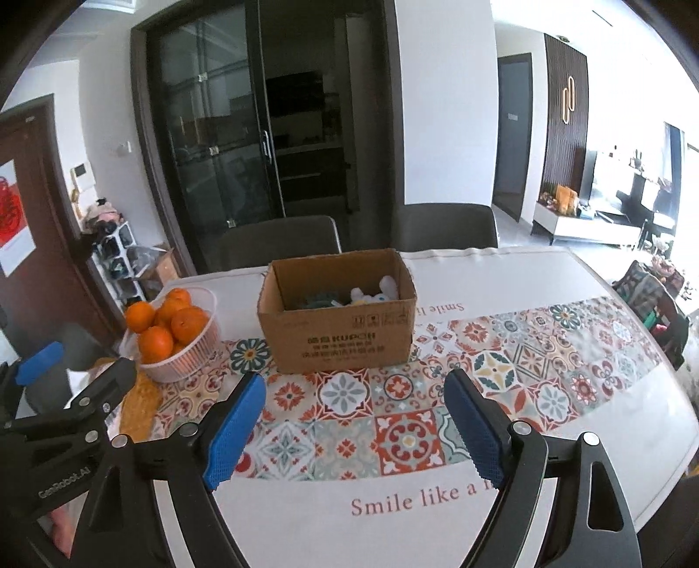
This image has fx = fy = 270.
With the box @ (339, 336) as zero, what's the depth of the spot at (289, 252) (cm)? Digits only.
=> 36
how far apart the spot at (174, 114) and the box @ (339, 336)
In cm, please. Digits only.
=> 173
Does the white plush toy @ (389, 288) or the spot at (214, 114) sit farther from the camera?
=> spot at (214, 114)
Looking at this photo, what's the depth of the spot at (174, 114) (cm)? Digits only.
=> 107
Taking depth into account, what's the distance between the spot at (416, 163) and the white plush toy @ (389, 288) (cm)? Digits only.
=> 118
At what distance from the camera does the spot at (537, 358) appear (cm)? Digits only.
=> 44
